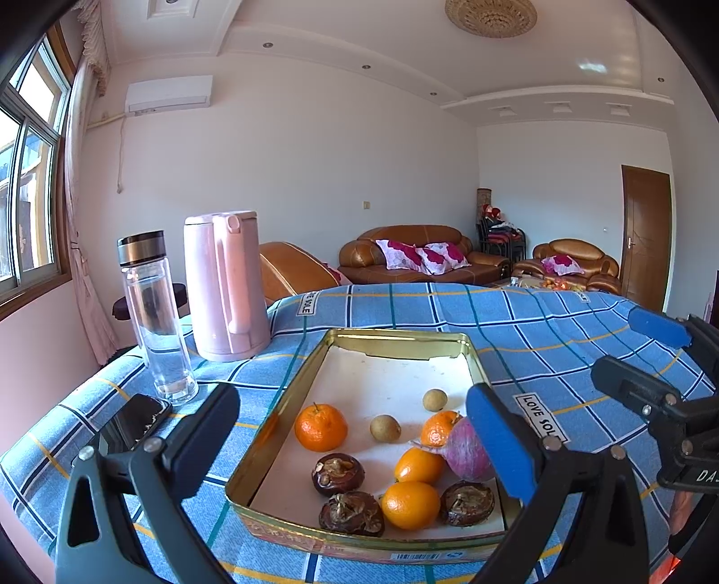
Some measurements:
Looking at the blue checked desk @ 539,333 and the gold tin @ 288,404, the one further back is the blue checked desk.
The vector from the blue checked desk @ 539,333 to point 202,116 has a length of 271 centimeters.
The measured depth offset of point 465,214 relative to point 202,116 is 227 centimeters.
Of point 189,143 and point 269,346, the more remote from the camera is point 189,143.
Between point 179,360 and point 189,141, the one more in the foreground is point 179,360.
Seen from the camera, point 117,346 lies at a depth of 164 centimeters.
